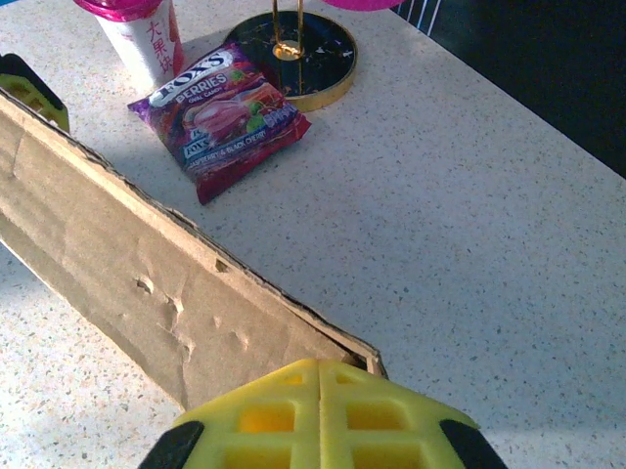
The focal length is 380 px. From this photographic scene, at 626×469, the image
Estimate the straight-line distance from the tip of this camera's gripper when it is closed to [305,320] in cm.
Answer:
3.8

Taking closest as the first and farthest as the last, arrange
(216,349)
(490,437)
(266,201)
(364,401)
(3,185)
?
(364,401), (216,349), (3,185), (490,437), (266,201)

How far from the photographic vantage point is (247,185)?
1.192ft

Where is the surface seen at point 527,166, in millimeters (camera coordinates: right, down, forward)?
(212, -71, 377)

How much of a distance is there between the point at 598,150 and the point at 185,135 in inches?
15.86

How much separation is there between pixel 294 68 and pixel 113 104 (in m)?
0.200

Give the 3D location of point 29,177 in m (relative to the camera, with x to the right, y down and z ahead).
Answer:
(-0.124, -0.027, 0.165)

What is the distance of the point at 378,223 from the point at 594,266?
0.189 m

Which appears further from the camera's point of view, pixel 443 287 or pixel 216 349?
pixel 443 287

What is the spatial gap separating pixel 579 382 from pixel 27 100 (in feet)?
1.409

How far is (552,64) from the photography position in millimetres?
373

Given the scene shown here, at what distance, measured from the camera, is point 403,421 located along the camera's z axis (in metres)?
0.068

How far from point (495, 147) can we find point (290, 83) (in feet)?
0.728

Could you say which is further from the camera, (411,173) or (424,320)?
(411,173)

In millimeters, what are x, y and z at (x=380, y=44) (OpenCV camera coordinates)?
(80, -237, 464)

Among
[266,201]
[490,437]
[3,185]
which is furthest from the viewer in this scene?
[266,201]

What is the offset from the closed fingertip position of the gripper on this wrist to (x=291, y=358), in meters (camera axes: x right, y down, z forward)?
(-0.009, 0.005, 0.035)

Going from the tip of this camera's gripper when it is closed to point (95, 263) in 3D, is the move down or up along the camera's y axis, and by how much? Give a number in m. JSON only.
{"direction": "up", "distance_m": 0.025}

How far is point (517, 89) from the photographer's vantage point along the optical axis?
1.356 feet

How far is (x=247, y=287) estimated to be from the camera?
13.7 cm

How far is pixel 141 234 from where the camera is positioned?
5.89 inches

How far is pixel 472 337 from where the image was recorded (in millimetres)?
298

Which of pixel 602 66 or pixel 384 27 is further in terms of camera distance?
pixel 384 27

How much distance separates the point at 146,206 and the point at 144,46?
301 mm

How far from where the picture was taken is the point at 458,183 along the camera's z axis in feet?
1.204

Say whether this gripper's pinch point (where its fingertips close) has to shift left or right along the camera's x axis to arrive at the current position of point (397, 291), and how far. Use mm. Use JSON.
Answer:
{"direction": "right", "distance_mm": 67}

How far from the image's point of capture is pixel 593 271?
325mm
